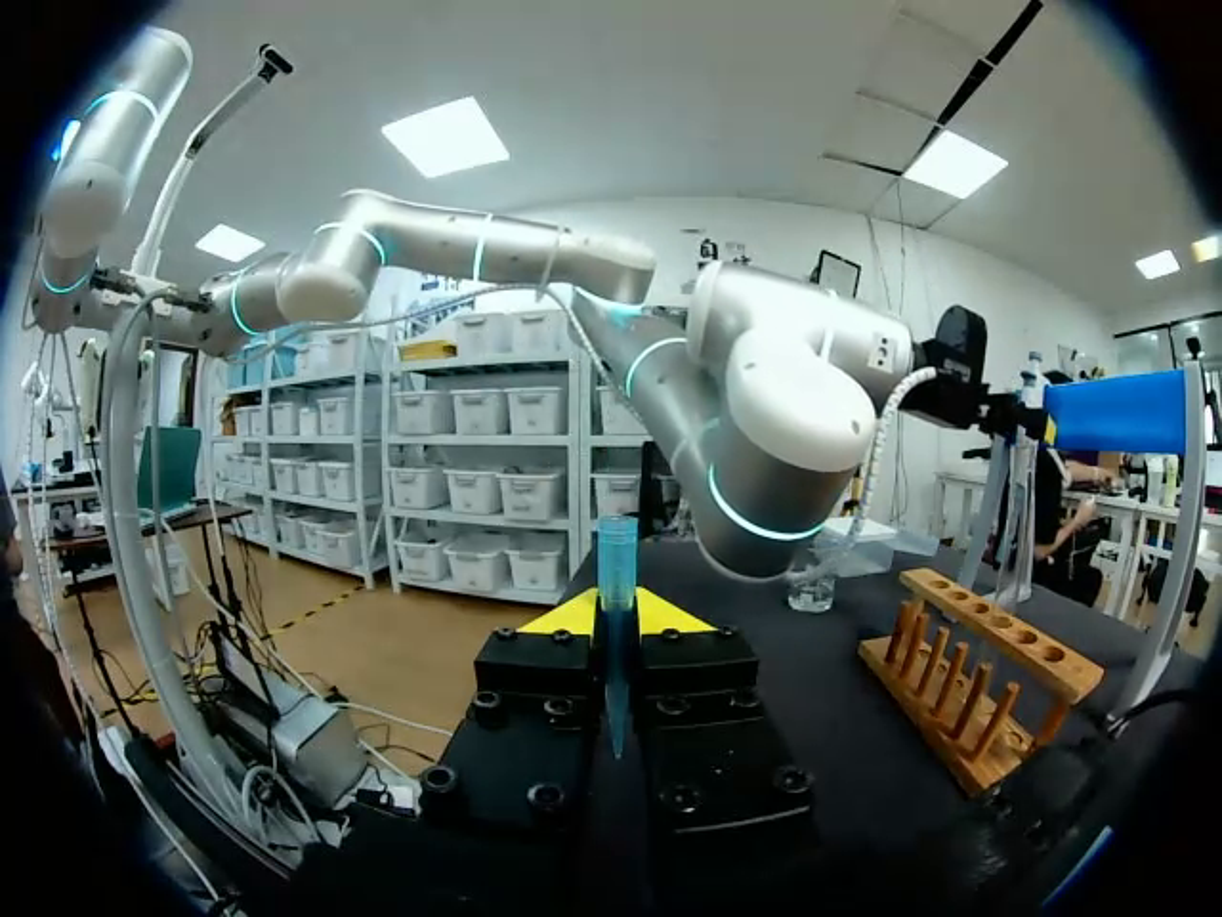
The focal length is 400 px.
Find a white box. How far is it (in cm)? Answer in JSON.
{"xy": [537, 409], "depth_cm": 196.4}
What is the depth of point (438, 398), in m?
2.001
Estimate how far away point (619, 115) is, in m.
1.587
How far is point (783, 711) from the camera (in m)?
0.241
